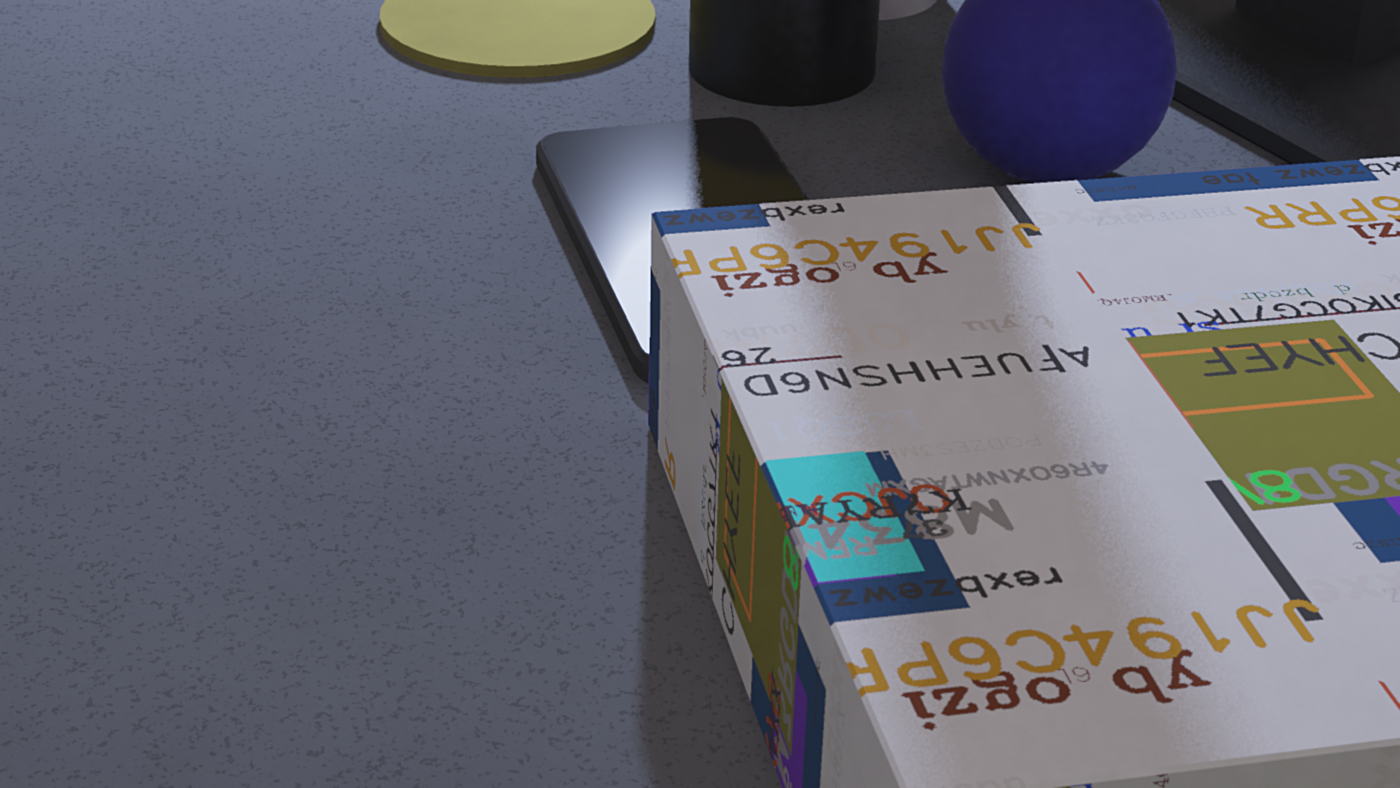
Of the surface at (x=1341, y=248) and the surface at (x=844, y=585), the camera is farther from the surface at (x=1341, y=248).
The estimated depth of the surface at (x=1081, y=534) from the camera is 439mm.
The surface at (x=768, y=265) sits 527mm from the camera.
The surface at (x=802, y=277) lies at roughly 522mm from the camera.
